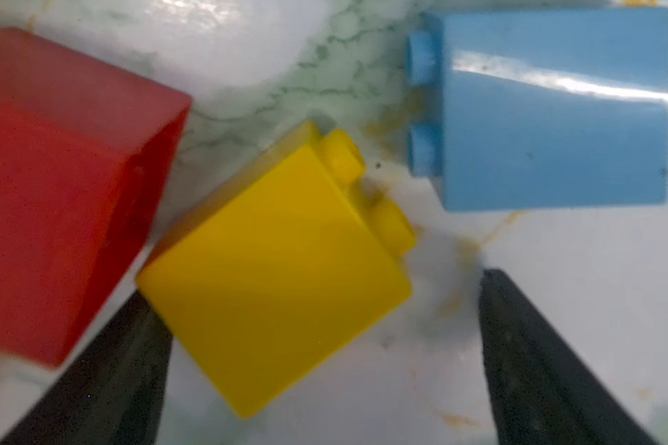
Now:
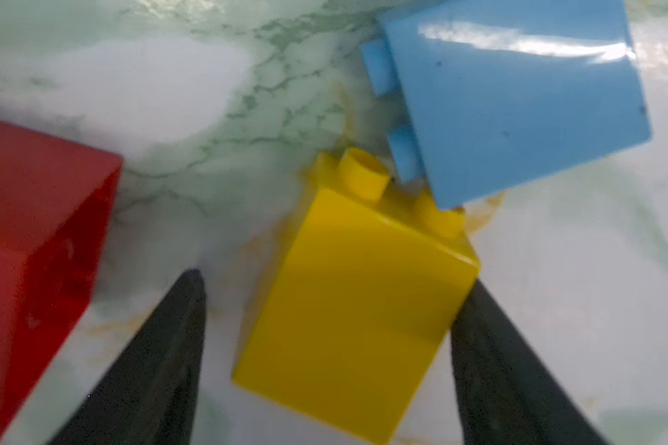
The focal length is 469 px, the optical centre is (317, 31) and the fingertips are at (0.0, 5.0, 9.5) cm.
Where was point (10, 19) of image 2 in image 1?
out of view
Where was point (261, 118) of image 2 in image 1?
[332, 69]
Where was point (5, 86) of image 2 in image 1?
[83, 16]
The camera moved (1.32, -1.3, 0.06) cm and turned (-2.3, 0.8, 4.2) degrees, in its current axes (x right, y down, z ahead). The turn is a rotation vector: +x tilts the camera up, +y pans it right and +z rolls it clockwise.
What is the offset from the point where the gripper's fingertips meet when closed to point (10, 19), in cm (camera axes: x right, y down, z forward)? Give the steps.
Match in image 1: out of view, so can't triangulate
Depth by eye ≈ 9.0 cm
Right of the camera = (x - centre x) × depth / focal length = (10 - 317) × 9.0 / 469 = -5.9 cm
Down from the camera = (y - centre y) × depth / focal length = (19 - 31) × 9.0 / 469 = -0.2 cm
From the fingertips = (right, down, depth) - fingertips = (-5.9, -0.2, 9.0) - (0.0, 5.0, 9.5) = (-5.9, -5.2, -0.5) cm
Would closing now pinch that exact spot? no
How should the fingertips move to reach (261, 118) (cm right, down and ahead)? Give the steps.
Match in image 1: (332, 69)
Lens distortion: small
With the camera's turn undone = (332, 69) rotated by (2.3, -0.8, -4.2) degrees = (327, 49)
Parallax in y = 49 - 118 = -69 px
Pixels from centre = 49 - 31 = 18 px
Depth = (focal length × move down - pixels from centre × move ahead) / parallax = (469 × (-1.3) - 18 × 0.06) / (-69) = (-609.7 - 1.08) / (-69) = -610.78 / (-69) = 8.9 cm
Right of the camera ≈ -1.1 cm
Down from the camera ≈ 1.5 cm
From the fingertips = (right, down, depth) - fingertips = (-1.1, 1.5, 8.9) - (0.0, 5.0, 9.5) = (-1.1, -3.5, -0.6) cm
Would closing now pinch that exact spot? no
